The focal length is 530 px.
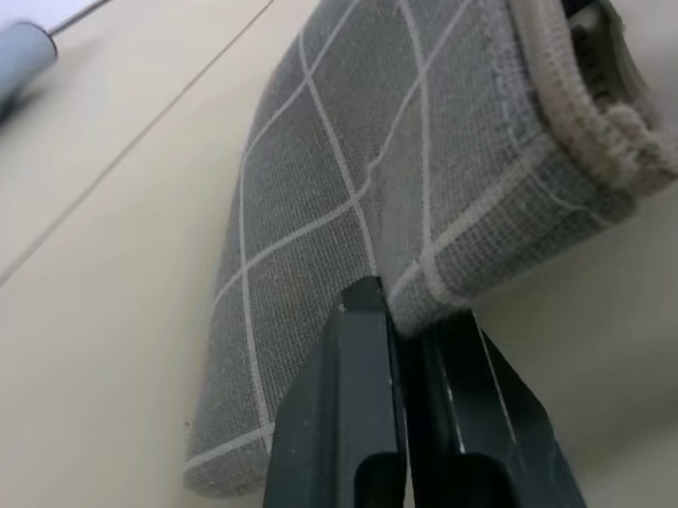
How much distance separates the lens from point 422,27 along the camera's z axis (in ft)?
0.30

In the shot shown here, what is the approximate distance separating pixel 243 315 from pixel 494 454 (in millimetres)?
82

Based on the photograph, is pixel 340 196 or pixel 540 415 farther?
pixel 340 196

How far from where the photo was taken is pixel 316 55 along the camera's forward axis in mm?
142

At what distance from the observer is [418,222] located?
0.07 metres

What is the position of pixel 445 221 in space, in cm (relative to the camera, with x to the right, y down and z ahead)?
(1.3, -0.4, 6.6)

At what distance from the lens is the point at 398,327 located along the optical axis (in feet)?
0.23

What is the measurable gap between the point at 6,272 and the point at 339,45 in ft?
0.69

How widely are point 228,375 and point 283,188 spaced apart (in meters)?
0.05

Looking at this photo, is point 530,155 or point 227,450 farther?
point 227,450

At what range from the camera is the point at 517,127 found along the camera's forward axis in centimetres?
5.9

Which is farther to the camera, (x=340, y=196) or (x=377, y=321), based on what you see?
(x=340, y=196)

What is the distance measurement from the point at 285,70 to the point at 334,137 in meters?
0.04

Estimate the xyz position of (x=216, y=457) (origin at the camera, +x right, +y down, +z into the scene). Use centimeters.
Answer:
(-2.7, 4.4, 11.5)

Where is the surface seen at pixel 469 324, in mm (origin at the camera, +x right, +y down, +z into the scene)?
(17, 9, 68)

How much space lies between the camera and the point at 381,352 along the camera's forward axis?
0.07 meters

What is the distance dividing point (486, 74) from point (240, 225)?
94 mm

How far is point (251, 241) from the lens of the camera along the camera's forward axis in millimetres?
138

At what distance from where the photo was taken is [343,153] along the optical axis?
0.407ft

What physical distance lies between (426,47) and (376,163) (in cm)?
2.8

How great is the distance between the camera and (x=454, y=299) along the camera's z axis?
0.224 feet
